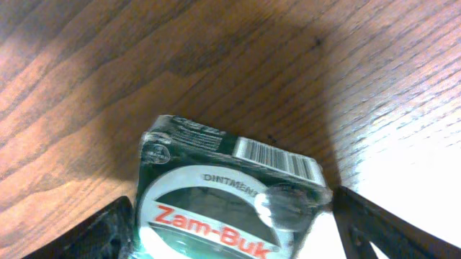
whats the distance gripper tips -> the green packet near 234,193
0.9 inches from the fingertips.
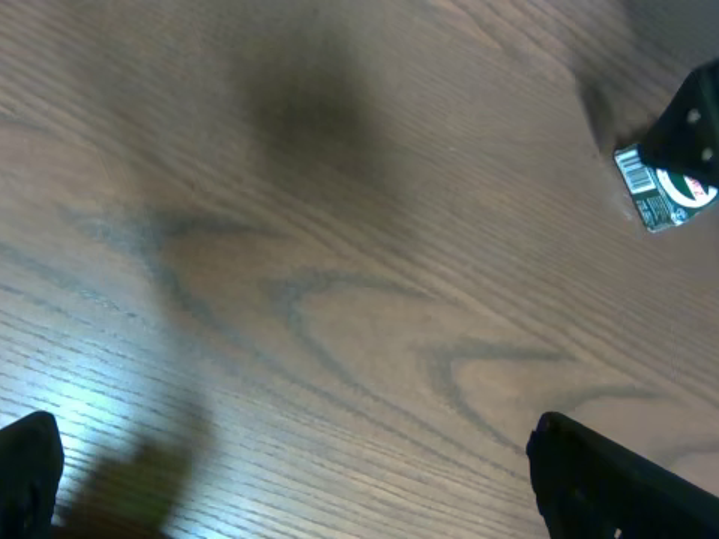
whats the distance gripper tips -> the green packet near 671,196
14.5 inches from the fingertips.
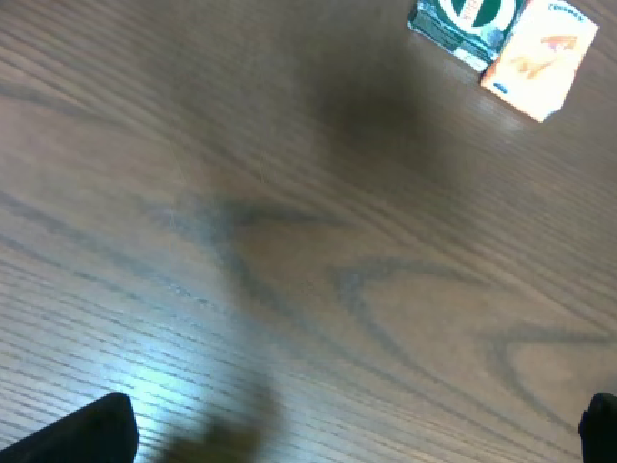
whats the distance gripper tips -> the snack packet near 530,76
10.9 inches from the fingertips.
